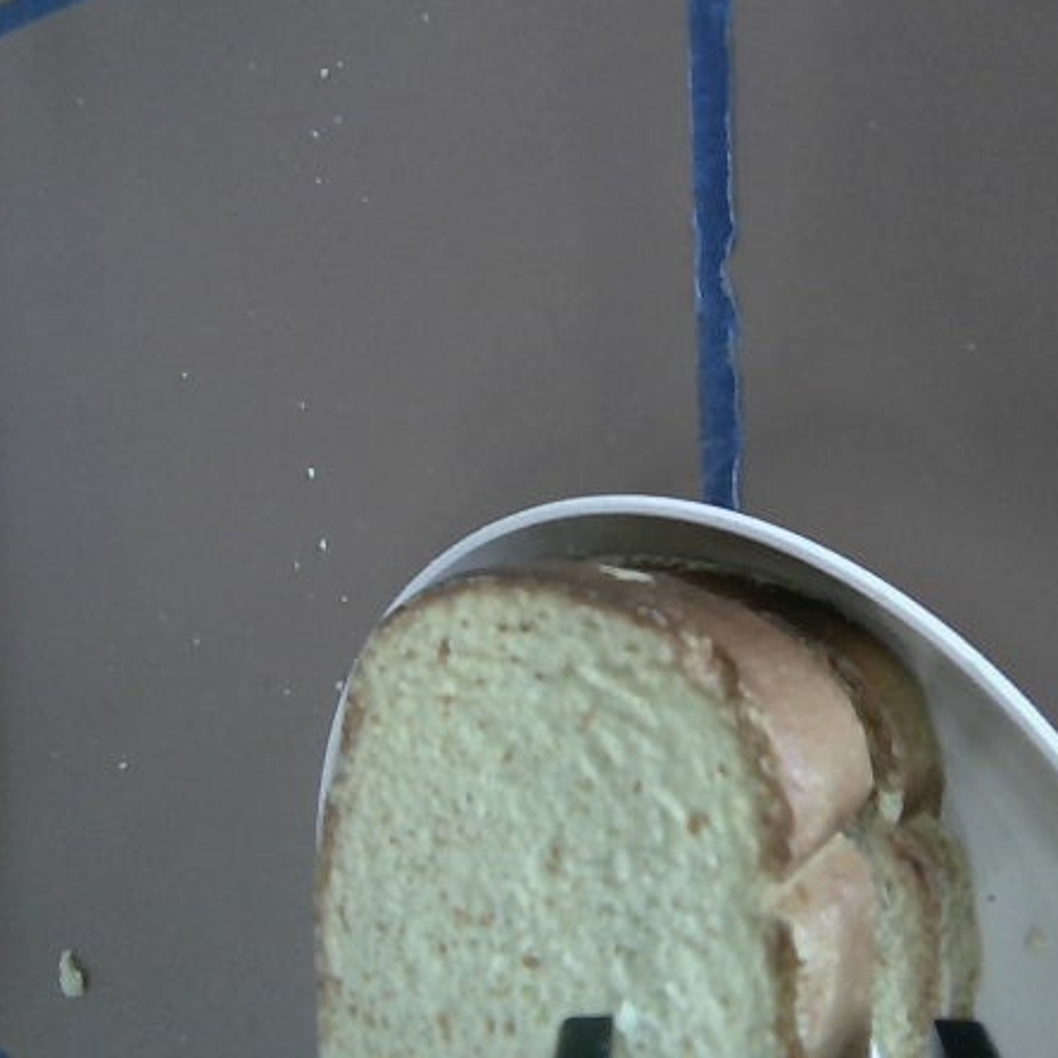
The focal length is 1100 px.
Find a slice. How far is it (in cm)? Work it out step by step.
Pixel: (597, 783)
Edges: (596, 569), (596, 1011)
Apparent span = 1011 - 569 = 442 px
Actual span ≈ 6.9 cm
Depth = focal length * actual span / apparent span = 1100 * 6.9 / 442 = 17.2 cm
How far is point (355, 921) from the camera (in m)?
0.210
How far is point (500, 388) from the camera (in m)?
0.252
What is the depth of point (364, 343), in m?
0.277
